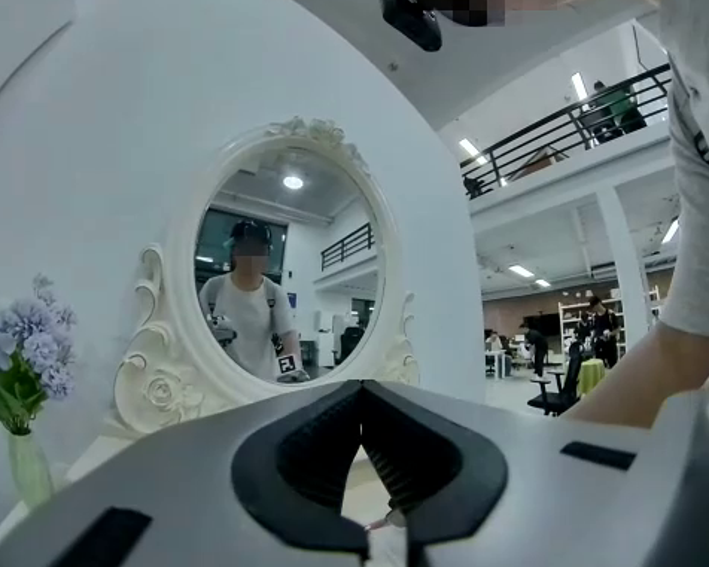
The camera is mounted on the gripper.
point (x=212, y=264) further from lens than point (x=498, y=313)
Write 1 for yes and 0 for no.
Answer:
0
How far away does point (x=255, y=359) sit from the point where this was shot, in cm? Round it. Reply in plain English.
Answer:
Point (x=255, y=359) is at a depth of 40 cm.
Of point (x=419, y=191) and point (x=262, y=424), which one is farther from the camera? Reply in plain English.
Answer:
Between point (x=262, y=424) and point (x=419, y=191), the object deeper in the scene is point (x=419, y=191).
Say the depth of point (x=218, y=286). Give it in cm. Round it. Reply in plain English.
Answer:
Judging by eye, point (x=218, y=286) is 38 cm from the camera.
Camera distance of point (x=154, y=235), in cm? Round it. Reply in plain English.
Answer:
Looking through the camera, point (x=154, y=235) is about 30 cm away.
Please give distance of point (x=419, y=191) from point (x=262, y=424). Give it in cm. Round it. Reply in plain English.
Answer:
The vector from point (x=419, y=191) to point (x=262, y=424) has a length of 84 cm.
